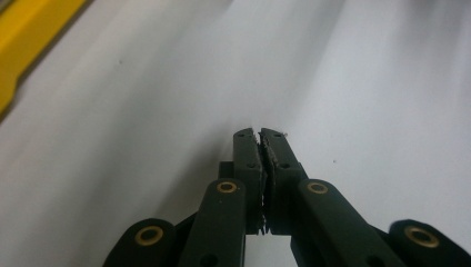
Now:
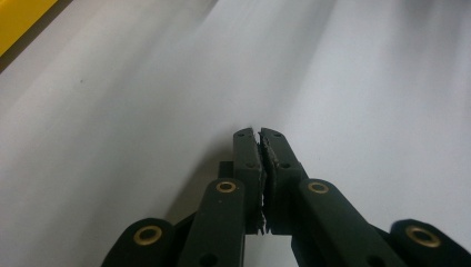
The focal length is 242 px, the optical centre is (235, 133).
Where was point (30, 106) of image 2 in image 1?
[76, 82]
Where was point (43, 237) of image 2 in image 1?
[96, 195]
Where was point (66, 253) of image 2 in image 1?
[116, 209]
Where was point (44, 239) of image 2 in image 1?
[98, 197]
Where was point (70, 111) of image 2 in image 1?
[111, 88]
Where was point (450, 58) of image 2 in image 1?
[450, 48]
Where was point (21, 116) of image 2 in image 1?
[69, 91]
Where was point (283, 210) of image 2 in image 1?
on the gripper
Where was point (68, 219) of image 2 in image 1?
[116, 181]
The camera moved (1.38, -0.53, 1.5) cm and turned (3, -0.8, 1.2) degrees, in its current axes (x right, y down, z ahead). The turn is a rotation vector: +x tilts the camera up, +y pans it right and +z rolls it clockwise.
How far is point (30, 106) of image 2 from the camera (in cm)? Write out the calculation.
In image 1: (76, 82)
Lens distortion: small
Corrected for the turn = (76, 82) rotated by (-3, 0.8, -1.2) degrees = (81, 99)
Parallax in x = 81 − 30 = 51 px
Pixels from centre = 81 − 235 = -154 px
Depth = (focal length × move right − pixels from centre × move ahead) ÷ parallax = (242 × 1.38 − (-154) × 1.5) ÷ 51 = (333.96 − (-231)) ÷ 51 = 564.96 ÷ 51 = 11.1 cm
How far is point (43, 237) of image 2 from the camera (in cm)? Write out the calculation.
In image 1: (96, 195)
Lens distortion: small
Corrected for the turn = (96, 195) rotated by (-3, 0.8, -1.2) degrees = (100, 211)
Parallax in x = 100 − 43 = 57 px
Pixels from centre = 100 − 235 = -135 px
Depth = (focal length × move right − pixels from centre × move ahead) ÷ parallax = (242 × 1.38 − (-135) × 1.5) ÷ 57 = (333.96 − (-202.5)) ÷ 57 = 536.46 ÷ 57 = 9.4 cm
